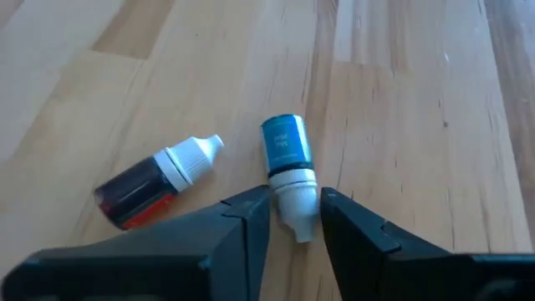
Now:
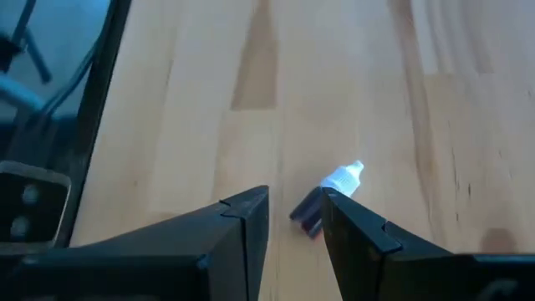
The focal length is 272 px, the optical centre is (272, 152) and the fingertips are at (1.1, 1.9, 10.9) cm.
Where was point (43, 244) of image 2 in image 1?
out of view
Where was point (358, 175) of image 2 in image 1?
[213, 153]
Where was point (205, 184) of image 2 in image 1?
[17, 129]
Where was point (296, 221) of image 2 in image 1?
[98, 197]
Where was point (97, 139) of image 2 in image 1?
out of view
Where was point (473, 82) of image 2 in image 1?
[385, 78]
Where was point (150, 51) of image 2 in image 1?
out of view
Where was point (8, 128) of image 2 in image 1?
out of view
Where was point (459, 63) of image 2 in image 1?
[375, 56]
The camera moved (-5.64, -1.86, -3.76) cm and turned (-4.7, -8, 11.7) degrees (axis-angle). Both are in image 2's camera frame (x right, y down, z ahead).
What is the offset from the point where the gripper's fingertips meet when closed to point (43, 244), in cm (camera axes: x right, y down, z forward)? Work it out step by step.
In image 1: out of view, so can't triangulate
Depth ≈ 16.9 cm
Right of the camera ≈ -14.4 cm
Down from the camera ≈ 5.8 cm
From the fingertips = (right, down, depth) − fingertips = (-14.4, 5.8, 16.9) − (1.1, 1.9, 10.9) = (-15.5, 3.9, 6.0) cm
Is that point where the fingertips would close? no
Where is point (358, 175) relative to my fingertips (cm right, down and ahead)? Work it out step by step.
In image 1: (213, 153)
Lens distortion: small
With the camera's turn undone = (213, 153) rotated by (4.7, 8, -11.7) degrees = (251, 139)
Shift in x = 251 − 358 = -107 px
Pixels from centre = 251 − 272 = -21 px
Depth = (focal length × move right − pixels from centre × move ahead) ÷ shift = (272 × (-5.64) − (-21) × (-3.76)) ÷ (-107) = (-1534.08 − 78.96) ÷ (-107) = -1613.04 ÷ (-107) = 15.1 cm
Right of the camera = (x − centre x) × depth ÷ focal length = (358 − 272) × 15.1 ÷ 272 = 4.8 cm
Down from the camera = (y − centre y) × depth ÷ focal length = (175 − 152) × 15.1 ÷ 272 = 1.3 cm
From the fingertips = (right, down, depth) − fingertips = (4.8, 1.3, 15.1) − (1.1, 1.9, 10.9) = (3.7, -0.6, 4.2) cm
Is that point where the fingertips would close? no
